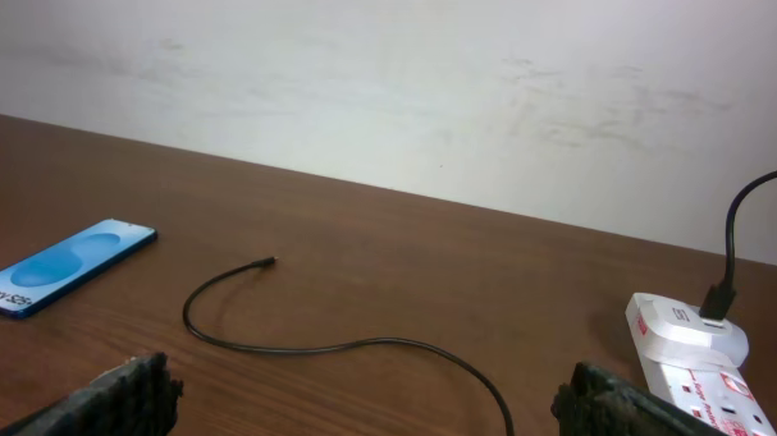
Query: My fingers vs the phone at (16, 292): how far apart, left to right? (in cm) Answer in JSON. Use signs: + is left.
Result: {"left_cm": 32.2}
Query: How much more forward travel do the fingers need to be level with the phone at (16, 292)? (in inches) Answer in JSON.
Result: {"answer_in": 9.3}
